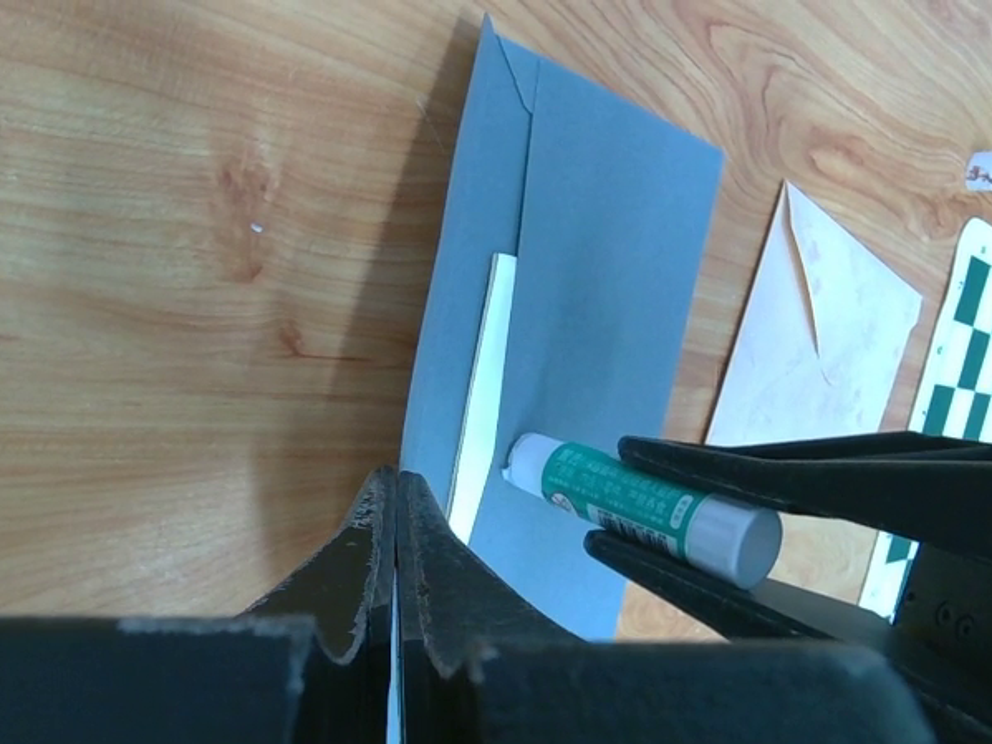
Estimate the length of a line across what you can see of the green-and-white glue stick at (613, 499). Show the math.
True size ≈ 7.6 cm
Edges: (508, 463), (777, 556)
Apparent size = √((777 - 508)² + (556 - 463)²) = 285 px
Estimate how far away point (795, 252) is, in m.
0.287
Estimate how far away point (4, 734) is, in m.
0.031
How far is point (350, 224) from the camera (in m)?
0.170
